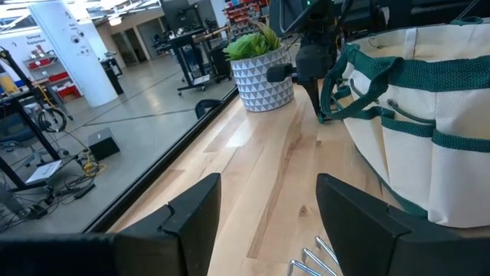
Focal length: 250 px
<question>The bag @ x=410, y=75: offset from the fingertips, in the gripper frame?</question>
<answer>right: 10.3 centimeters; up: 3.9 centimeters; forward: 8.0 centimeters</answer>
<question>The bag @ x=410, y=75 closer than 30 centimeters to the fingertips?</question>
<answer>yes</answer>
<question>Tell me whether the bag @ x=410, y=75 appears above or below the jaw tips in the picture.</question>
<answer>above</answer>
